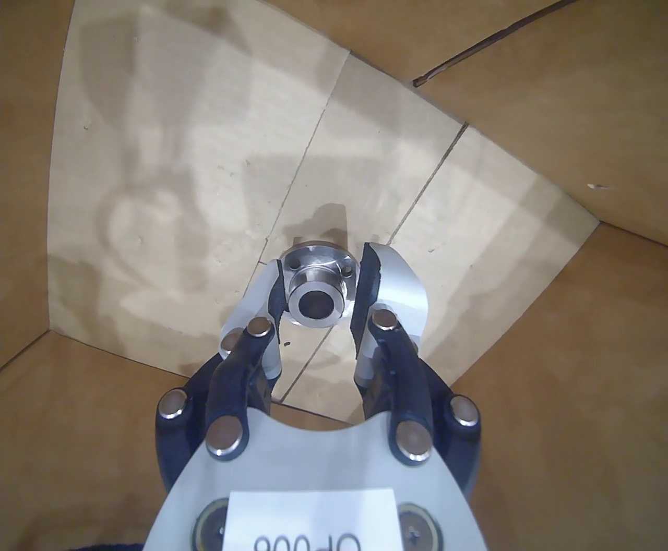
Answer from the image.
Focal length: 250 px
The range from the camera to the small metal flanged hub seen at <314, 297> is 4.6in.
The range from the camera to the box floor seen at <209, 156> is 4.6in.
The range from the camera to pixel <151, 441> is 5.6in.
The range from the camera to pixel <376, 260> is 4.2in.
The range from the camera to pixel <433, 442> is 2.5in.
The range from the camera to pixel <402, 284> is 3.8in.
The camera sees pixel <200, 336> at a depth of 6.4in.
